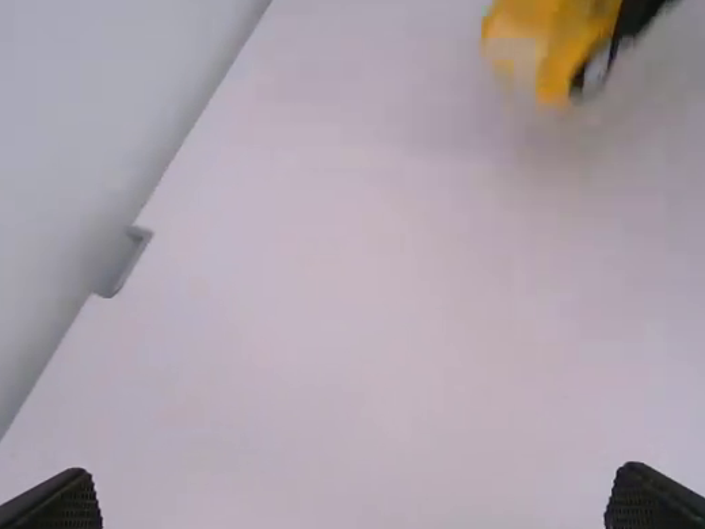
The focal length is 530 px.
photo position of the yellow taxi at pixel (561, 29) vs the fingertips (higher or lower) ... higher
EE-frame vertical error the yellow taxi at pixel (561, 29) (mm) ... 79 up
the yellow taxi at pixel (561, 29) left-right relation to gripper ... right
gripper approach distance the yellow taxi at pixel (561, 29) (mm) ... 182
